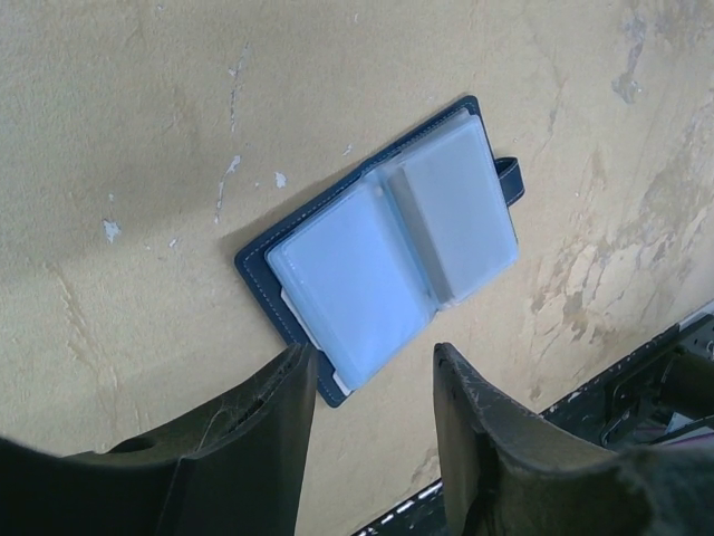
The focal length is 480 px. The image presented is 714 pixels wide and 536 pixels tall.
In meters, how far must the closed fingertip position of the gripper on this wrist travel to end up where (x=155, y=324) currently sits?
0.11

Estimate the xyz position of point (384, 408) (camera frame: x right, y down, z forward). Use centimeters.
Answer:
(1.7, 8.5, 29.1)

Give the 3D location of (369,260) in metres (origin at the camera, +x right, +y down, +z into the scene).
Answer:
(0.007, -0.004, 0.242)

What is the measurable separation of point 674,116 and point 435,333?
0.28 meters

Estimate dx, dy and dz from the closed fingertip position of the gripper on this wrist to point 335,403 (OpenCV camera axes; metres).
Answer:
(-0.017, 0.046, 0.110)

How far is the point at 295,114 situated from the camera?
215 mm

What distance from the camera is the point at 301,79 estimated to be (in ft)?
0.70

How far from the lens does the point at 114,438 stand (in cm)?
21.3

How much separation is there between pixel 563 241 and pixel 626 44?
14.3cm

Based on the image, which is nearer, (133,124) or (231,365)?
(133,124)

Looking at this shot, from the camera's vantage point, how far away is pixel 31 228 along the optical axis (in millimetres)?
179

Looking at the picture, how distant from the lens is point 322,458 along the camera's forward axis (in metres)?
0.28

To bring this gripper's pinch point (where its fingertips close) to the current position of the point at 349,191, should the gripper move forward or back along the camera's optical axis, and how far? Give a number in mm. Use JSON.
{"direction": "forward", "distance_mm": 81}

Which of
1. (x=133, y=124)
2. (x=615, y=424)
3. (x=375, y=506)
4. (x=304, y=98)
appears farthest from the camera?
(x=615, y=424)

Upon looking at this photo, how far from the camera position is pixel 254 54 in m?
0.20

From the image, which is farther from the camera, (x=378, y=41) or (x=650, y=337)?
(x=650, y=337)

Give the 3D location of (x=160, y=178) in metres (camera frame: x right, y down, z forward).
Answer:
(-0.077, -0.035, 0.196)

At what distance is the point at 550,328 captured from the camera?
359mm

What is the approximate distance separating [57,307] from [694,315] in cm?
57.1

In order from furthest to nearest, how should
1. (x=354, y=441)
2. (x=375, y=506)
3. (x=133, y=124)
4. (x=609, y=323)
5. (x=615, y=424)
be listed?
(x=615, y=424)
(x=609, y=323)
(x=375, y=506)
(x=354, y=441)
(x=133, y=124)

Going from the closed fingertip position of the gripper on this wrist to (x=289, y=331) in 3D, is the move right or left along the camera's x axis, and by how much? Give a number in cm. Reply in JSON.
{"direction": "left", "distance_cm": 3.7}

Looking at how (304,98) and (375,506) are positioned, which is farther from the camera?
(375,506)

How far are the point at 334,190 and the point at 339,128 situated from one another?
0.094ft

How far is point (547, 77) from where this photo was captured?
28.8 cm

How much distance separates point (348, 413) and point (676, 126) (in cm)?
35.5

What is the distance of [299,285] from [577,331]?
10.42 inches

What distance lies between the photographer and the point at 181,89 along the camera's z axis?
0.626 ft
